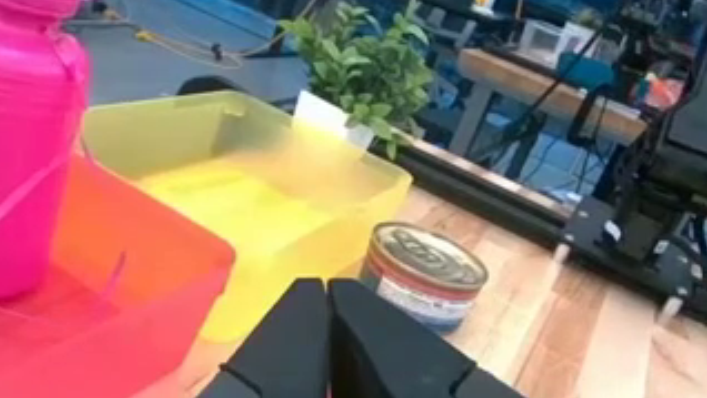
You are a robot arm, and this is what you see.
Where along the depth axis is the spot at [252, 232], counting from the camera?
I'd say 55.2 centimetres.

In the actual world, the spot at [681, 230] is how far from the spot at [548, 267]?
Just about 15.1 centimetres.

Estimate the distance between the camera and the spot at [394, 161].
Approximately 81.1 centimetres.

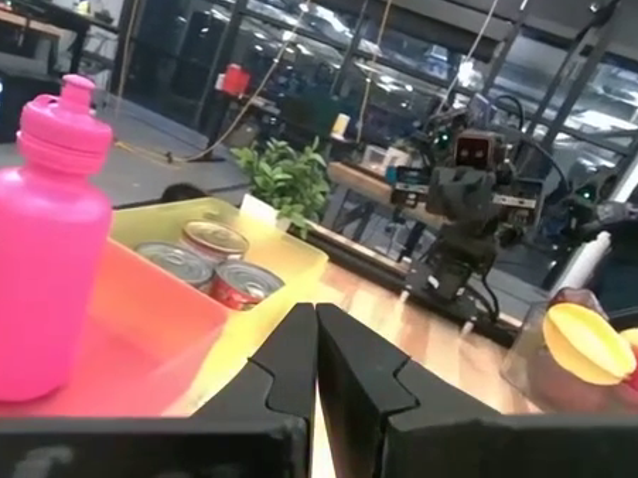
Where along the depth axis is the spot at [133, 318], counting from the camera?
I'd say 38.0 centimetres.

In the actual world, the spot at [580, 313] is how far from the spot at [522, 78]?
Just about 463.3 centimetres.

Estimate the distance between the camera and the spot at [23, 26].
Approximately 335.1 centimetres.

